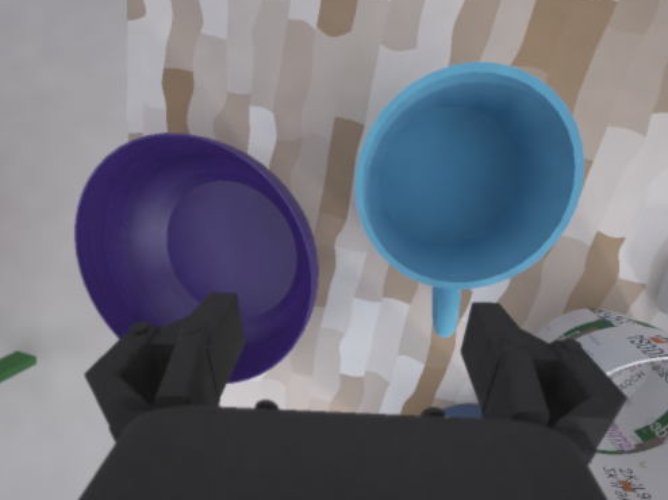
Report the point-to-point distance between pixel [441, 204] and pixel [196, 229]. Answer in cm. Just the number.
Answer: 16
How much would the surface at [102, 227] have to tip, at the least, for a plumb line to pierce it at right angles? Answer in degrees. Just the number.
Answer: 78
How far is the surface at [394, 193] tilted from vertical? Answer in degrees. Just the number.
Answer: 90
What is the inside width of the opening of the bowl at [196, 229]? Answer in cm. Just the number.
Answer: 14
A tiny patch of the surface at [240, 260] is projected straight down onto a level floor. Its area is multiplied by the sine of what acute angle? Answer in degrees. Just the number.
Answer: 90
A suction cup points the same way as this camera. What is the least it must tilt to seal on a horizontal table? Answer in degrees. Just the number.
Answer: 18
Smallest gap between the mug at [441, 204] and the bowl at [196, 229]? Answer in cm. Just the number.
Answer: 3
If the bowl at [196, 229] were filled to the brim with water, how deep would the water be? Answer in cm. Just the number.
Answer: 5
